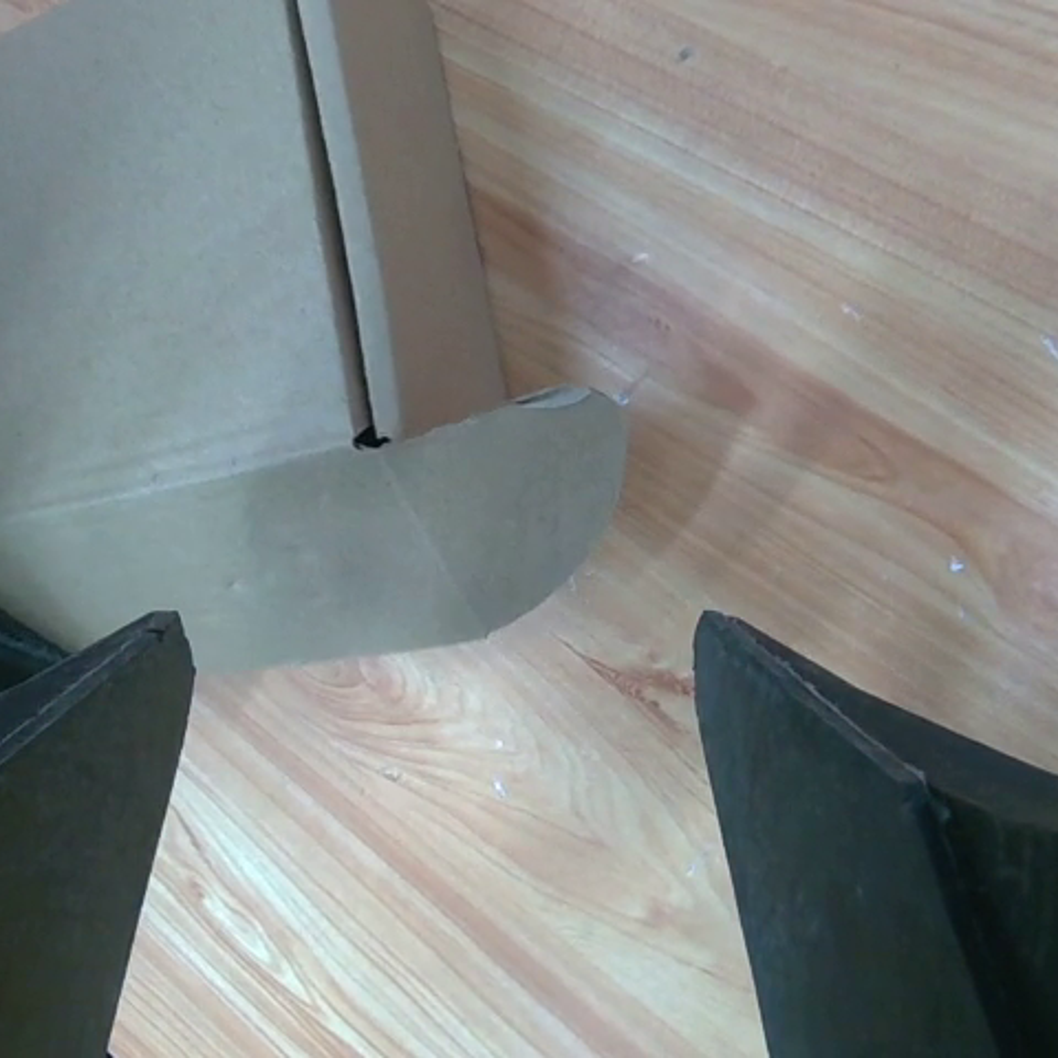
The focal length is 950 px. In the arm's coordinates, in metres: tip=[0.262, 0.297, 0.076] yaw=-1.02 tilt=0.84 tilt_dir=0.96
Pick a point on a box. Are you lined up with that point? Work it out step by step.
Box: at (95, 292)
Going straight down, the gripper lands at: (457, 610)
Offset right in the picture ≈ -0.065 m
Offset up in the picture ≈ 0.057 m
Picture right, in the arm's axes = (cos(yaw), sin(yaw)) = (cos(-1.02), sin(-1.02)) = (0.523, -0.852)
Picture up, in the arm's axes = (-sin(yaw), cos(yaw)) = (0.852, 0.523)
Move = offset right × picture right + offset up × picture up = -0.065 × (0.523, -0.852) + 0.057 × (0.852, 0.523) = (0.015, 0.085) m
Goal = tip + move = (0.262, 0.297) + (0.015, 0.085) = (0.277, 0.382) m
Length of the move = √(0.015² + 0.085²) = 0.086 m
Lined up (within 0.02 m)? 0.086 ≥ 0.02, so no
